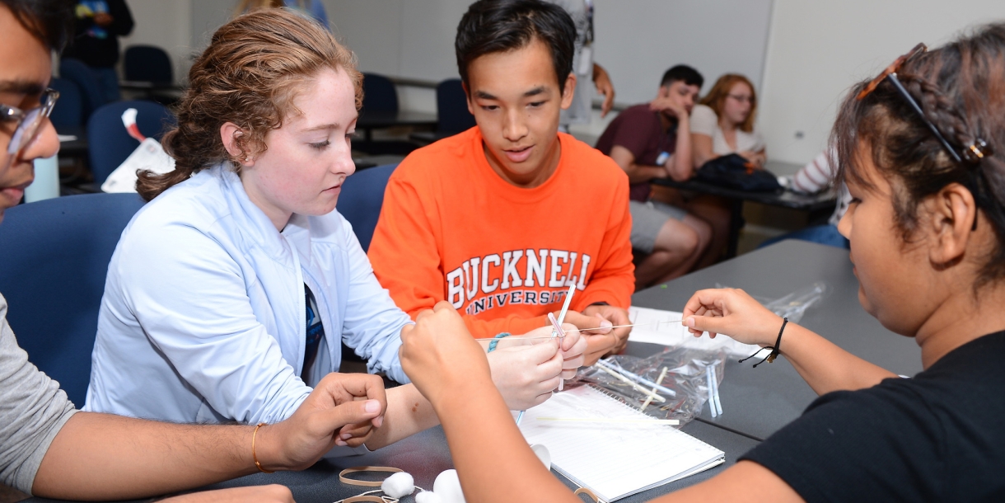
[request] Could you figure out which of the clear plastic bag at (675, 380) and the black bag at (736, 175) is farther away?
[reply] black bag
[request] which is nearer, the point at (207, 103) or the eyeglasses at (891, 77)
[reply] eyeglasses at (891, 77)
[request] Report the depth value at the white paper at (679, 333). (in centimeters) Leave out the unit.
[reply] 139.5
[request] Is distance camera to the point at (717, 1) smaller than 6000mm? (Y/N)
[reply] Y
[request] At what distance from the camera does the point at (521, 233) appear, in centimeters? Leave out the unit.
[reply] 151.6
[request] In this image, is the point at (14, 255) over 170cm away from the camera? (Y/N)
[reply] N
